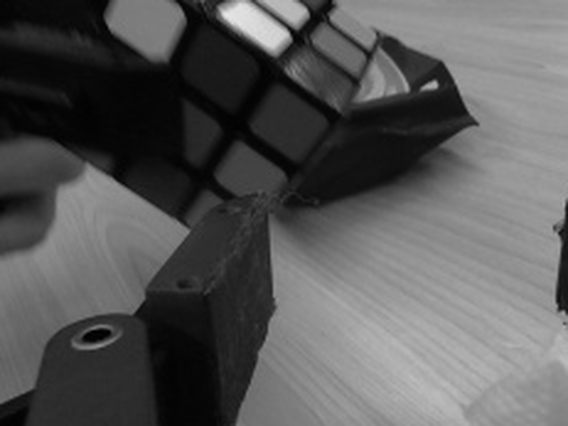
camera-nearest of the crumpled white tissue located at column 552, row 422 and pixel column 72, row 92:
pixel column 72, row 92
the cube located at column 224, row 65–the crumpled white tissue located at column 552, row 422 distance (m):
0.149
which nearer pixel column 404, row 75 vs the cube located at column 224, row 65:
cube located at column 224, row 65
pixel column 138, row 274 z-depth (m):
0.316
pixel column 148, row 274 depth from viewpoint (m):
0.313
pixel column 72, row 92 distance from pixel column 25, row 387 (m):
0.204
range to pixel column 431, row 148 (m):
0.290
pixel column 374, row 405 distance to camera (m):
0.203
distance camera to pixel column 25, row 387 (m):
0.277
